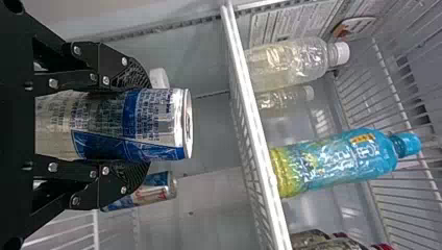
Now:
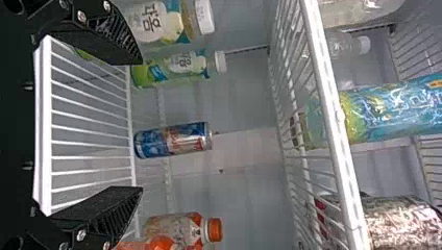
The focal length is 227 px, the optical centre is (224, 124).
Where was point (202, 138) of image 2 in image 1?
[165, 187]
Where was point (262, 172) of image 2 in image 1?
[230, 212]
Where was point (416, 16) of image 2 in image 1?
[351, 65]
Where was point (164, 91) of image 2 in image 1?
hidden
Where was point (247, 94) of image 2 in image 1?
[212, 136]
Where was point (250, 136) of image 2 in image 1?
[217, 177]
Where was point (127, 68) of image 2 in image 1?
hidden
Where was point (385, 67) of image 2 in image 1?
[334, 106]
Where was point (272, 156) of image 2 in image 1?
[239, 196]
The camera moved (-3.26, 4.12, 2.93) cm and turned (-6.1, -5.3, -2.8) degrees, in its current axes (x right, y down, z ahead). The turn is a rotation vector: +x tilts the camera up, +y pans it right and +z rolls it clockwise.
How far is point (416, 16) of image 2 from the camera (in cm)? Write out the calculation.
In image 1: (351, 65)
Lens distortion: small
Without the rotation = (351, 65) rotated by (6.1, 5.3, 2.8) degrees = (389, 41)
Shift in x = 389 - 416 = -27 px
Pixels from centre = 389 - 224 = 165 px
Depth = (focal length * move right - pixels from centre * move ahead) / shift = (227 * (-3.26) - 165 * 2.93) / (-27) = (-740.02 - 483.45) / (-27) = -1223.47 / (-27) = 45.3 cm
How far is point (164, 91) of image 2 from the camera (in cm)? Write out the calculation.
In image 1: hidden, so can't triangulate
Depth by eye ≈ 58.5 cm
